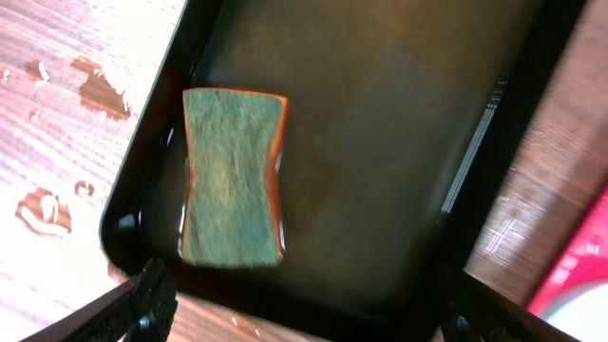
Assuming camera axes x right, y down, z forward, what's the position vector of the sponge with respect to the gripper fingertips, in millimetres? (-34, -60, 58)
